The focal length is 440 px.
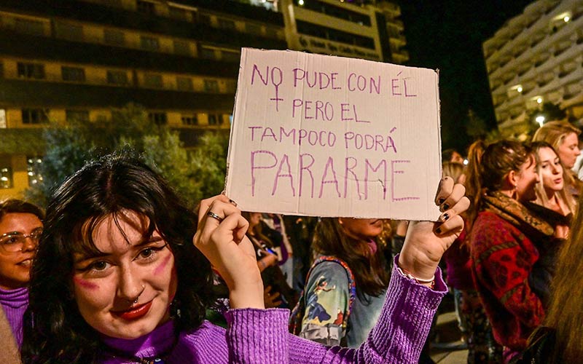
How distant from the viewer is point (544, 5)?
55500 mm

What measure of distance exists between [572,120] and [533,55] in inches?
599

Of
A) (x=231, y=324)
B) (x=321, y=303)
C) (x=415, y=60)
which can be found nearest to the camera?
(x=231, y=324)

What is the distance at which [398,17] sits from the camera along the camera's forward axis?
72812mm

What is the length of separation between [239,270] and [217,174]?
33660mm

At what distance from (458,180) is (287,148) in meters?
3.32

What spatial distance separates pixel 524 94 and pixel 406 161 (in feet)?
228

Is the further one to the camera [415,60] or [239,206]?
[415,60]

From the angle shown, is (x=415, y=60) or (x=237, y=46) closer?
(x=415, y=60)

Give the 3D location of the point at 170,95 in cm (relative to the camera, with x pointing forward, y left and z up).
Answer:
(4381, 1217, 866)

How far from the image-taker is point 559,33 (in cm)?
5081

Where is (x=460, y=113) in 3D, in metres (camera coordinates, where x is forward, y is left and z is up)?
(39.09, -15.16, 6.16)

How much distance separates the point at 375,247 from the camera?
2.73m

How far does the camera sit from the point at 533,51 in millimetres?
57438

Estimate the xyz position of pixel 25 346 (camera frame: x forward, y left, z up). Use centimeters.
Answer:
(145, 88, -55)

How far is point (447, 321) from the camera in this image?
6.64 m

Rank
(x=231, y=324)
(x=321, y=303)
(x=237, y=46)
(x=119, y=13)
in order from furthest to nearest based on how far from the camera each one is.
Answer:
(x=237, y=46) > (x=119, y=13) > (x=321, y=303) > (x=231, y=324)

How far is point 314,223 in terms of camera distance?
6781mm

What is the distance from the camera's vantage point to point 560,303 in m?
1.42

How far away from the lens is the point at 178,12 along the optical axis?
45.8 metres

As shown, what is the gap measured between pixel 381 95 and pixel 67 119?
1587 inches

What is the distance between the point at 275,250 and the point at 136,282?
379 centimetres

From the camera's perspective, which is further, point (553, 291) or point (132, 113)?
point (132, 113)
